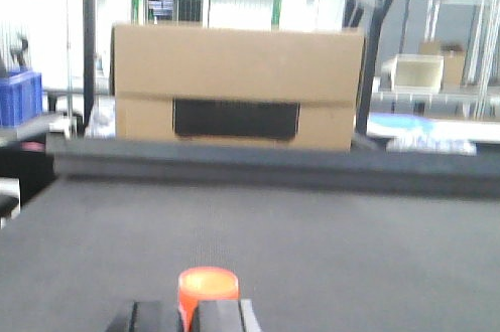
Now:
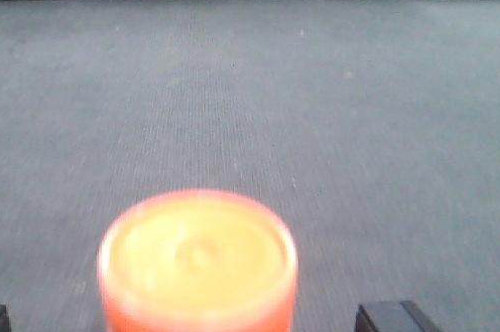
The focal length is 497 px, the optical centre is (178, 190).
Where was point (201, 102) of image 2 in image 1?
[205, 248]
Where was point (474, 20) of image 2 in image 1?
[387, 209]
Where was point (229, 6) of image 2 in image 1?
[224, 192]
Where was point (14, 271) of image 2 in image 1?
hidden
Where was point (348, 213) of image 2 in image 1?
[280, 305]
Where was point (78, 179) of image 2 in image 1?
[141, 282]
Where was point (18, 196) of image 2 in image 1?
[113, 288]
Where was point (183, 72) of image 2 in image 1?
[195, 232]
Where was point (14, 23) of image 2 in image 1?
[89, 198]
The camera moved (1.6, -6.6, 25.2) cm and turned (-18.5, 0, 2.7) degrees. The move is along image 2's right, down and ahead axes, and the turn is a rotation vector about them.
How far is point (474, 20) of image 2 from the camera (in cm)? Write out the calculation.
Same point in image 1: (387, 209)
Lens distortion: small
Without the rotation = (387, 209) rotated by (18.5, 0, -2.7) degrees = (393, 34)
Disparity in x = 393 - 474 = -81 px
Pixels from centre = 393 - 178 = 215 px
Depth = (focal length * move right - pixels from centre * move ahead) / disparity = (497 * 1.6 - 215 * 25.2) / (-81) = (795.2 - 5418) / (-81) = -4622.8 / (-81) = 57.1 cm
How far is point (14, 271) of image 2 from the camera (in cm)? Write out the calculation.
Same point in image 1: hidden, so can't triangulate
Depth ≈ 20.7 cm
